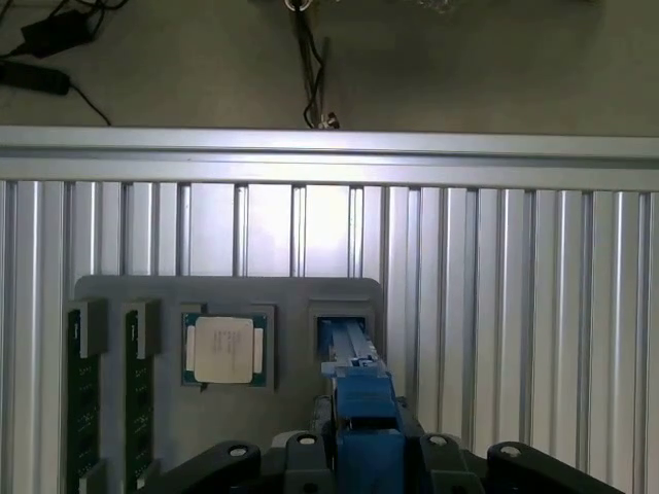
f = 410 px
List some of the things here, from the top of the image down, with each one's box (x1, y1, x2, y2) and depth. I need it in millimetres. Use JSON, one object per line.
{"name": "black power adapter", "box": [21, 10, 94, 59], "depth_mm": 1098}
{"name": "gray plastic board", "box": [75, 276, 383, 492], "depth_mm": 273}
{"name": "green RAM module", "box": [66, 309, 100, 494], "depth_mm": 260}
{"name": "green RAM module", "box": [125, 309, 153, 492], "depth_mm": 261}

